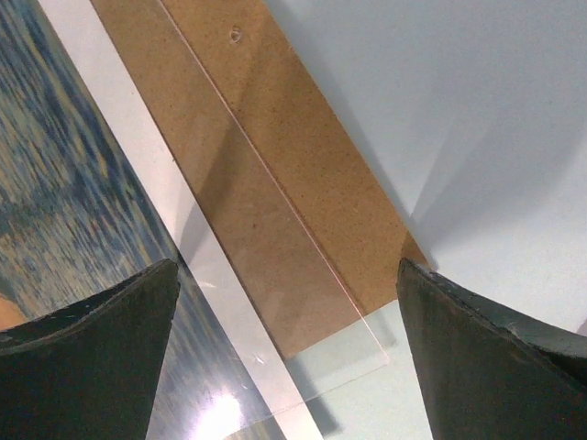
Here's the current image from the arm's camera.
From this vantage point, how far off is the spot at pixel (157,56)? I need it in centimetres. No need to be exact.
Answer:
13 cm
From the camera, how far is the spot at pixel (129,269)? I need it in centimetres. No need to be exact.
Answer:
16 cm
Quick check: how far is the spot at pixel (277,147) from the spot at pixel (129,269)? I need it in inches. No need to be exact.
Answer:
3 in
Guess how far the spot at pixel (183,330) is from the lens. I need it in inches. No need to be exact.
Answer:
6 in
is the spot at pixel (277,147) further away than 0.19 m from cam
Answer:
nope
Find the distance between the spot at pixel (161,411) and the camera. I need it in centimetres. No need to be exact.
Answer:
18 cm
